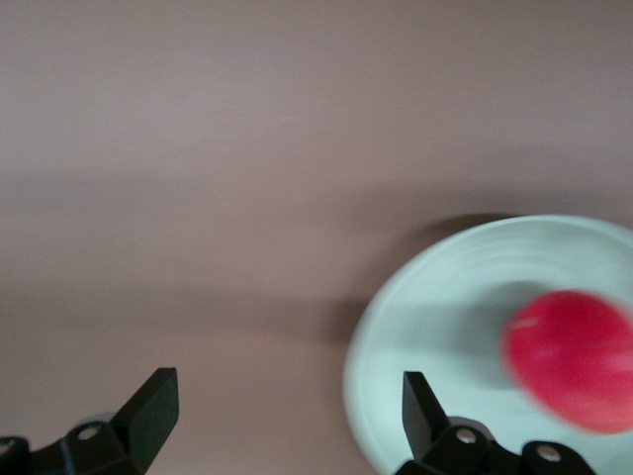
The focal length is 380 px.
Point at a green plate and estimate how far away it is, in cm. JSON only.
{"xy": [435, 308], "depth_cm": 26.6}
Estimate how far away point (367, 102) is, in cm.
25.1
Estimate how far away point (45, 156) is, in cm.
27.7
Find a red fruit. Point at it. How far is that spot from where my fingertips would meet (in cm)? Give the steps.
Where the fingertips would meet: at (293, 378), depth: about 16.4 cm
Red fruit: at (569, 359), depth: about 20.6 cm
Ahead = object depth - fingertip depth = 20.6 - 16.4 = 4.2 cm
Right of the fingertips: about 14.7 cm
Down from the fingertips: about 0.6 cm
Total distance = sqrt(ahead^2 + right^2 + down^2) = sqrt(4.2^2 + 14.7^2 + 0.6^2) = 15.3 cm
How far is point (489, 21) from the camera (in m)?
0.236
